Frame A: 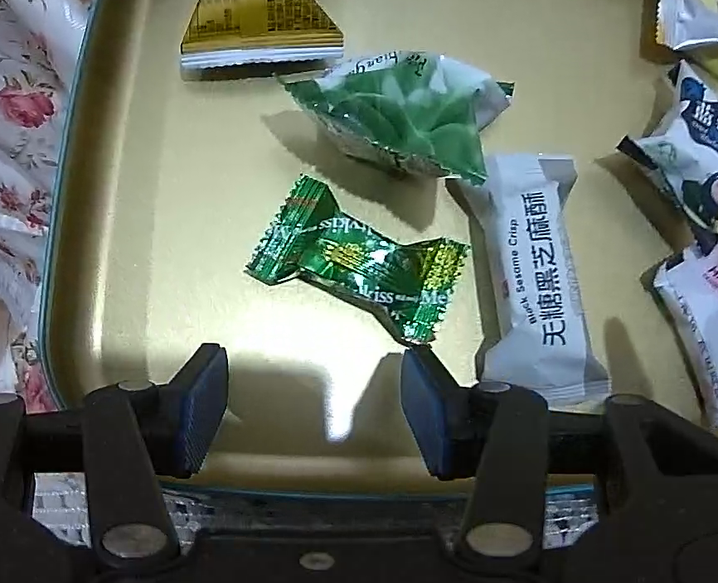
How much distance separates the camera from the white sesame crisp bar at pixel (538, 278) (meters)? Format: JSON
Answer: {"result_m": 0.179}
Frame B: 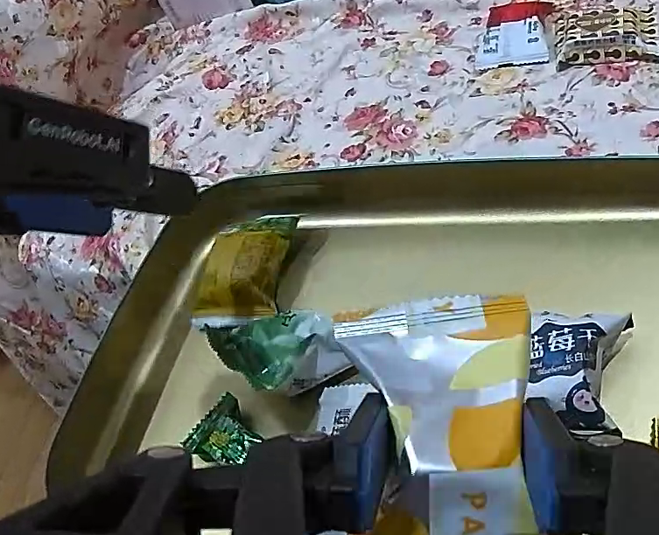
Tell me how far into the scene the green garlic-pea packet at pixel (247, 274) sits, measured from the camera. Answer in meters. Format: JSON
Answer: {"result_m": 0.329}
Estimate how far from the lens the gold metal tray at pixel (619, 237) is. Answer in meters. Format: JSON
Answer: {"result_m": 0.277}
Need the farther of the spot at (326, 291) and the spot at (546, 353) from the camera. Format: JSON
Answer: {"result": "spot at (326, 291)"}
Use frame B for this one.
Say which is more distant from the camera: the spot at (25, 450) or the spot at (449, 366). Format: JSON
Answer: {"result": "spot at (25, 450)"}
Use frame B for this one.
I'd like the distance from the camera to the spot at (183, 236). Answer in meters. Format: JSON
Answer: {"result_m": 0.372}
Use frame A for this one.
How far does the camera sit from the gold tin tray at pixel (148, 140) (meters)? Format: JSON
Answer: {"result_m": 0.190}
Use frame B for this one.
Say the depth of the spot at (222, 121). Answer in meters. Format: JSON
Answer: {"result_m": 0.480}
